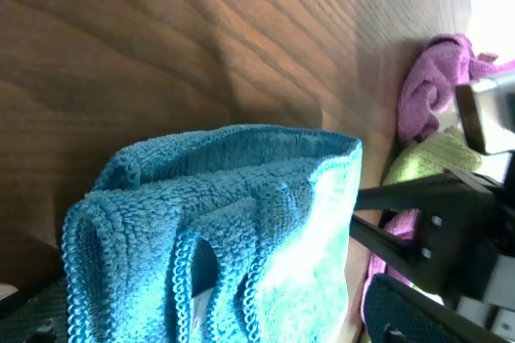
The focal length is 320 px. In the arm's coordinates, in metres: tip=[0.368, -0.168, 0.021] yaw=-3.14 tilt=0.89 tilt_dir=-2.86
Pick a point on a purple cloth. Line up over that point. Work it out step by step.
Purple cloth: at (448, 66)
Going straight down, the gripper lands at: (214, 289)
Error right in the picture ≈ 0.380 m
Error up in the picture ≈ 0.094 m
Picture right, in the arm's axes = (cos(yaw), sin(yaw)) = (cos(-3.14), sin(-3.14)) = (-1.000, -0.002)
Picture up, in the arm's axes = (-sin(yaw), cos(yaw)) = (0.002, -1.000)
Move = error right × picture right + error up × picture up = 0.380 × (-1.000, -0.002) + 0.094 × (0.002, -1.000) = (-0.380, -0.095) m
Target = tip + move = (0.368, -0.168) + (-0.380, -0.095) = (-0.012, -0.263) m
Length of the move = √((-0.380)² + (-0.095)²) = 0.392 m
Lined up already (within 0.02 m)? 0.392 ≥ 0.02, so no
